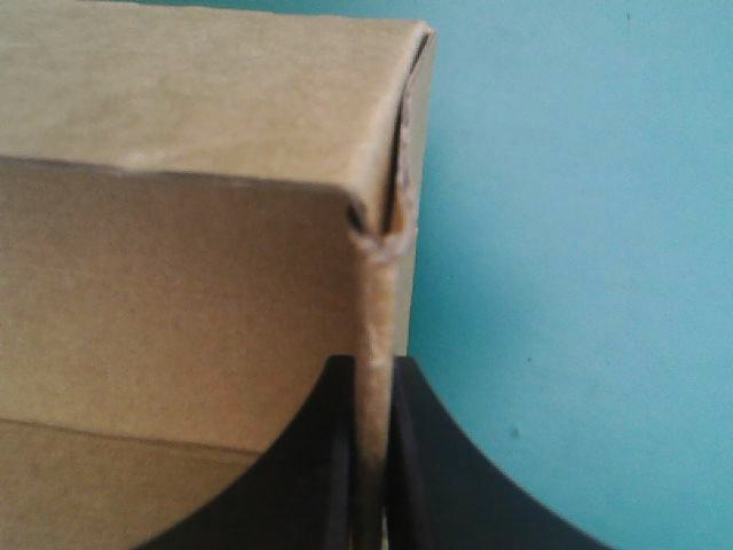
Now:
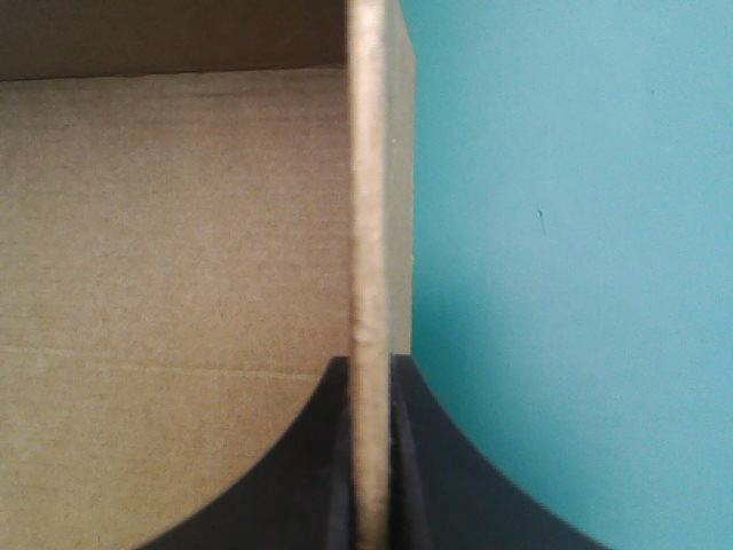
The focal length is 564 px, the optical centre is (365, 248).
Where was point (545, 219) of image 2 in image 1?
[633, 16]
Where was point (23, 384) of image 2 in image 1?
out of view
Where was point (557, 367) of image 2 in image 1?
[601, 212]
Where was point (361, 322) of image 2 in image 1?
moved
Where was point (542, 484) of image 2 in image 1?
[554, 337]
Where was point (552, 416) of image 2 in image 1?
[583, 267]
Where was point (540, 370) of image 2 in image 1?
[580, 213]
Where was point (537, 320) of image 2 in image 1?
[591, 152]
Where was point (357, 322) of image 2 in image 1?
moved
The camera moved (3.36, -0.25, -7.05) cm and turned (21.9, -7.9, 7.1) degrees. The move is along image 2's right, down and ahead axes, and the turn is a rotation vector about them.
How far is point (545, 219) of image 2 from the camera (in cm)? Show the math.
Match in image 1: (633, 16)
Lens distortion: small
With the camera's turn undone = (633, 16) rotated by (-21.9, 7.9, -7.1) degrees = (688, 201)
Disparity in x = 688 - 545 = 143 px
Pixels from centre = 688 - 365 = 323 px
Depth = (focal length · move right - pixels from centre · move ahead) / disparity = (564 · 3.36 - 323 · (-7.05)) / 143 = (1895.04 - (-2277.15)) / 143 = 4172.19 / 143 = 29.2 cm
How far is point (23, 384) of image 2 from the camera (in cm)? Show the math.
Match in image 1: out of view, so can't triangulate
Estimated depth ≈ 18.9 cm
